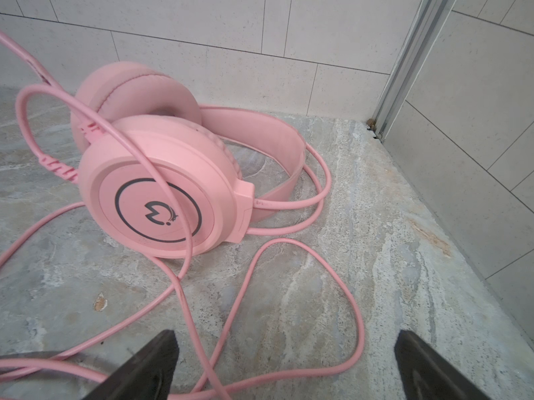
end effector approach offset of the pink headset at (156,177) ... 6.1cm.
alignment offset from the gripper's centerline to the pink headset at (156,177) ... Left 7.0cm, up 4.9cm.
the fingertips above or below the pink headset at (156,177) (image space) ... Below.
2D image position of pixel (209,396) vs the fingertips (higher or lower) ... Lower.
